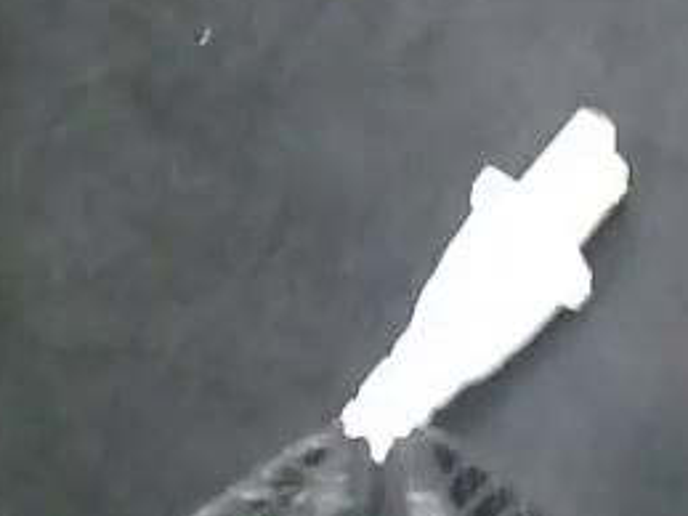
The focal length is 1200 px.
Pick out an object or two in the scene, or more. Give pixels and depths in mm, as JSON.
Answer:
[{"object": "small white plug", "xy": [506, 283], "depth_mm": 165}]

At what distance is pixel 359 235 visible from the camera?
0.569 ft

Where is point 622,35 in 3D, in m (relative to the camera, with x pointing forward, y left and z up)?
(0.170, -0.040, 0.032)

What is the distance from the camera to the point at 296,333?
0.571 feet

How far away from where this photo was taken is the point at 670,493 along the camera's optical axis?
0.553ft

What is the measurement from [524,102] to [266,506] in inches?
3.12

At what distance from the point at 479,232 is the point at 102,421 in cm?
6.0

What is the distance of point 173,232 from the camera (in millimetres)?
176

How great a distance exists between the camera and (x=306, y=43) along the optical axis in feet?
0.57

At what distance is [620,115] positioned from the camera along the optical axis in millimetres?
170

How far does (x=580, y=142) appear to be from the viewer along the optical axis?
169 millimetres

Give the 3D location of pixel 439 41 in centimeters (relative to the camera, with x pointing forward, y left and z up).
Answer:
(17.3, -1.4, 3.1)

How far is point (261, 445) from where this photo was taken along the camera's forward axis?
0.572 feet

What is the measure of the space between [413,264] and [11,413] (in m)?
0.06

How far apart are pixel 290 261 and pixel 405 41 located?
1.39 inches
